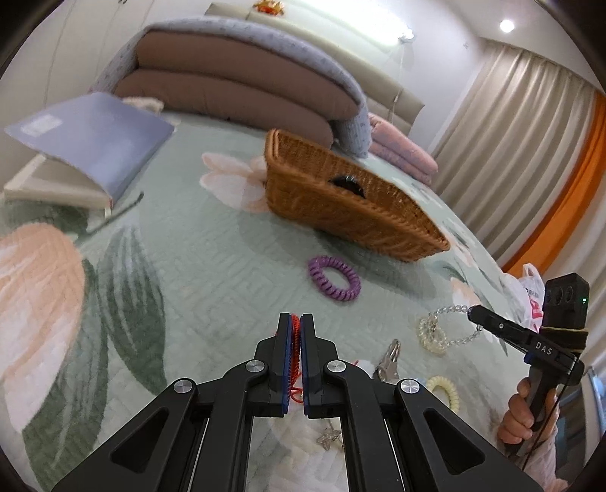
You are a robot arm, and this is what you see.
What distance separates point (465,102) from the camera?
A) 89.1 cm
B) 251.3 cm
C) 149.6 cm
C
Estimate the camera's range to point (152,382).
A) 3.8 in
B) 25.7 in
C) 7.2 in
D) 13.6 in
A
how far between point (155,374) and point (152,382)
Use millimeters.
5 mm
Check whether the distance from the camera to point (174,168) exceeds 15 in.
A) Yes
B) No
B
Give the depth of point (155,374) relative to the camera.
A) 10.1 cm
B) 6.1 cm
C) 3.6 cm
A
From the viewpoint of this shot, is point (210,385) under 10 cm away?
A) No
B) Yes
B
